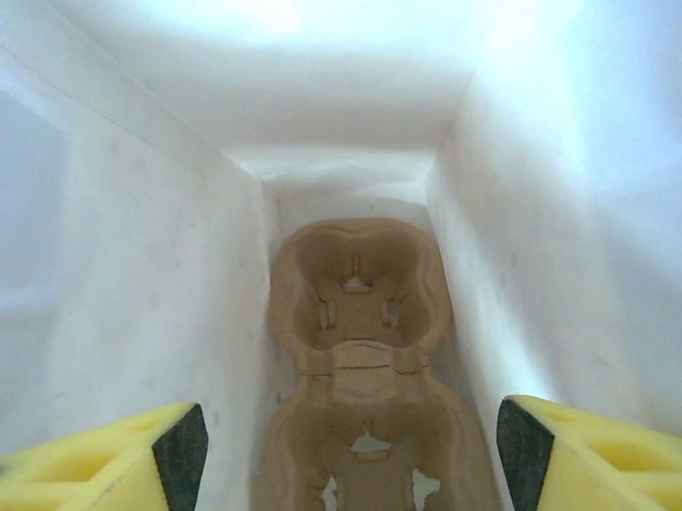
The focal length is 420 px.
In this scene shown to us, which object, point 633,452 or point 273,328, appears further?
point 273,328

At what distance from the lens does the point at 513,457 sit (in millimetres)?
86

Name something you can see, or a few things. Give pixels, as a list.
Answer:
- paper bag (139,266)

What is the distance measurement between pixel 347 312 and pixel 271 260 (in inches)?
2.56

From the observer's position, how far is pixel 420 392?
21.6cm

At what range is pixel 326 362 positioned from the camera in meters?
0.230

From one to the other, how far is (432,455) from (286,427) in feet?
0.249

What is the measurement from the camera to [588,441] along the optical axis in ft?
0.226

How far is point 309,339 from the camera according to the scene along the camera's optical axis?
0.256 m

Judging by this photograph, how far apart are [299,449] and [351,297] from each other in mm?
113

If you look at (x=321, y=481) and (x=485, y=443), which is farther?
(x=321, y=481)

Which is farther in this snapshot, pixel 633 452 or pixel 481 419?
pixel 481 419

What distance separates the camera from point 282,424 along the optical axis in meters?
0.210

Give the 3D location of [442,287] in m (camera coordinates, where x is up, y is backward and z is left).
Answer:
(-0.019, -0.246, -0.058)

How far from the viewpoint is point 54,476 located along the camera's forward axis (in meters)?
0.068

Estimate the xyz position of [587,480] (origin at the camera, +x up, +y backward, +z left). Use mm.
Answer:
(-33, -60, -36)

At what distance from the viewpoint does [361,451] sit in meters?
0.229

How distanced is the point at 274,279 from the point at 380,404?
0.099 metres
